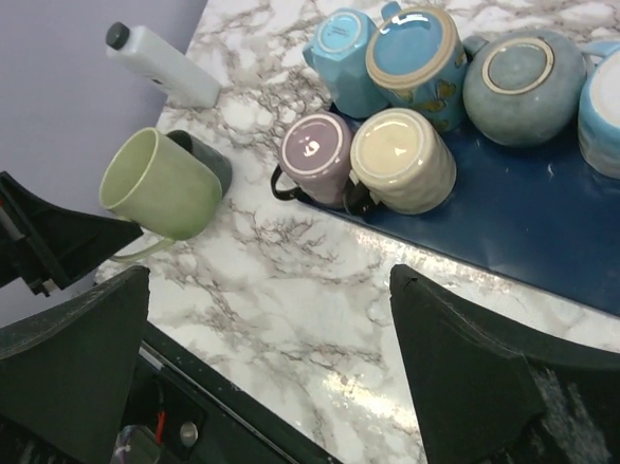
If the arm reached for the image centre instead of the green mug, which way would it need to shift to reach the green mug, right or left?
left
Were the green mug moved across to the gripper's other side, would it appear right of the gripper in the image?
yes
